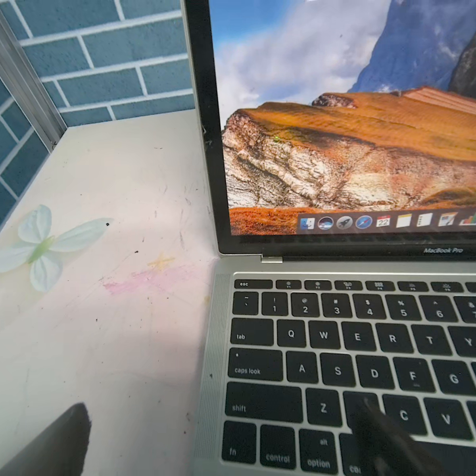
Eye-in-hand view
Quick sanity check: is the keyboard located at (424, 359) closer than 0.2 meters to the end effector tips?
yep

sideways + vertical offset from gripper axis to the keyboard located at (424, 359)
right by 0.110 meters; down by 0.024 meters

